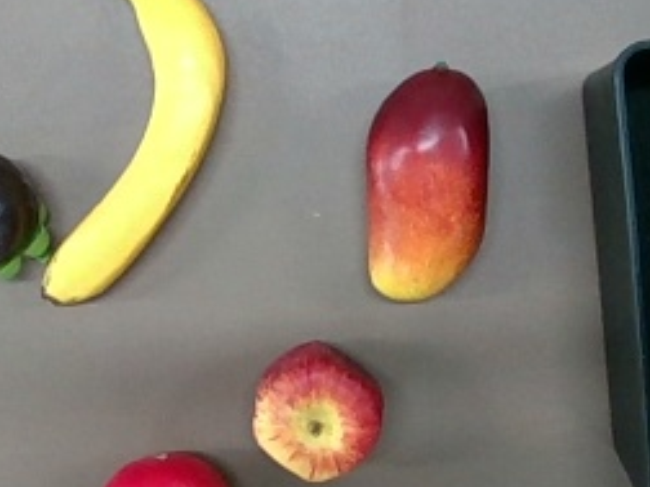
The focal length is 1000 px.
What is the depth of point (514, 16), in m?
0.538
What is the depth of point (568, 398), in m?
0.567
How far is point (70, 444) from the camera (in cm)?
58.1
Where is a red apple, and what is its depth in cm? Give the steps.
Location: (315, 392)
Opposite edges: (270, 365), (362, 456)
Apparent span = sqrt((362 - 270)^2 + (456 - 365)^2) = 129 px
Actual span: about 6.6 cm
Distance = focal length * actual span / apparent span = 1000 * 6.6 / 129 = 51.2 cm
